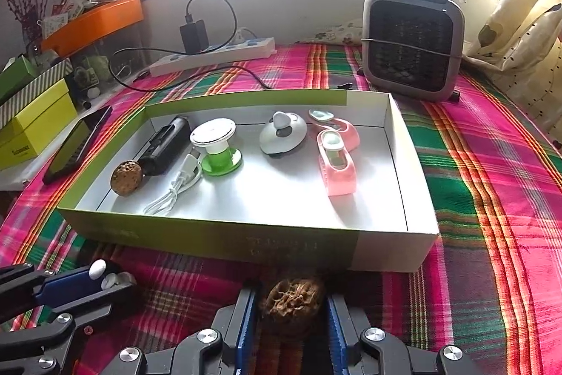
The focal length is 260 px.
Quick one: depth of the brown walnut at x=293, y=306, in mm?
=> 97 mm
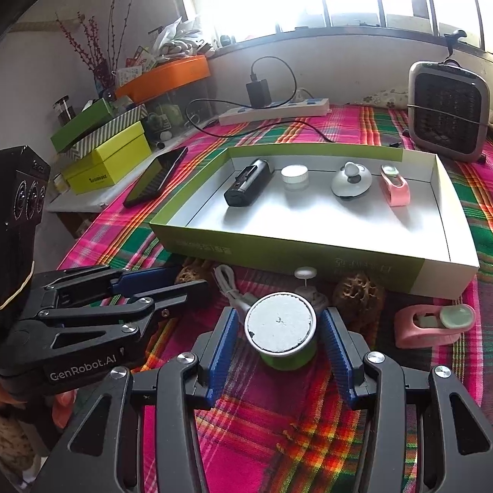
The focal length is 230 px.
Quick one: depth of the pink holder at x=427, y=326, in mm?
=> 98 mm
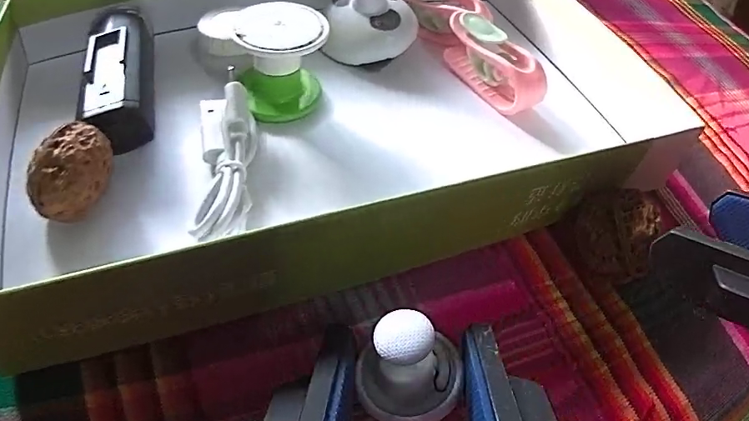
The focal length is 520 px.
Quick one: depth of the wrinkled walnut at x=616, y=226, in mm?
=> 145 mm
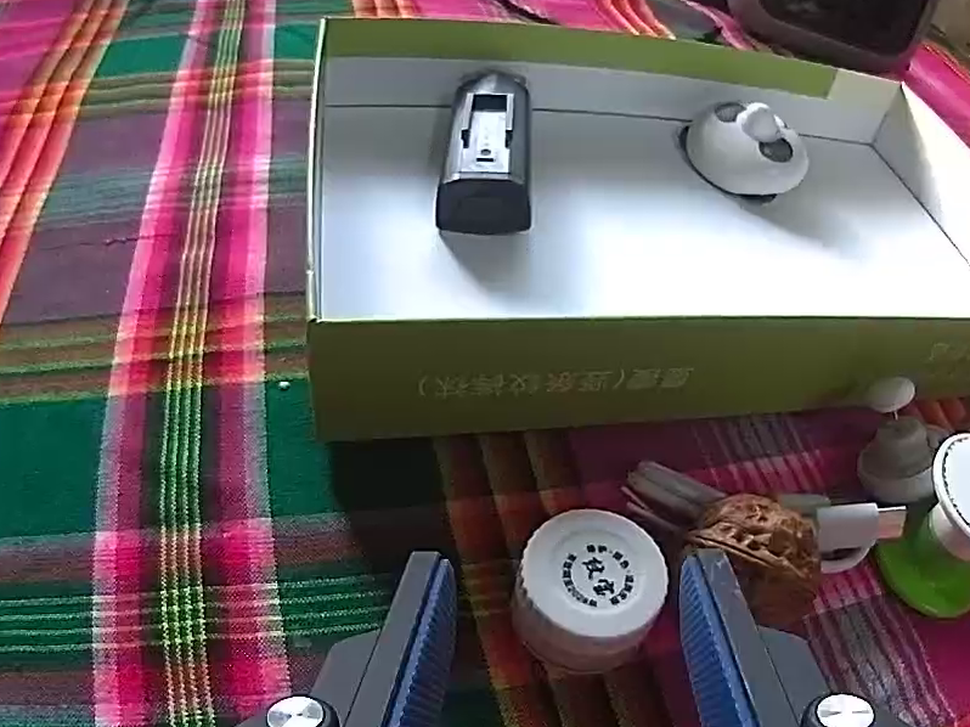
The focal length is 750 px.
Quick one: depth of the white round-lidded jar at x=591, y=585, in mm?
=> 127 mm
